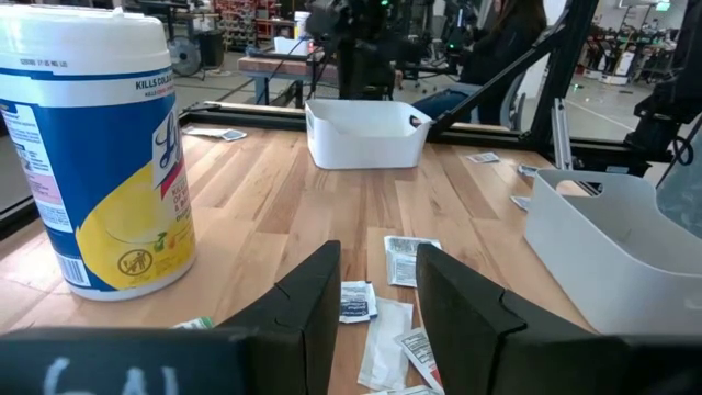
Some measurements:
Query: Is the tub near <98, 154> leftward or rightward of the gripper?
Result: I'd say left.
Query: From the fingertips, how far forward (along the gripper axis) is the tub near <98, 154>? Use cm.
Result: About 14 centimetres, forward only.
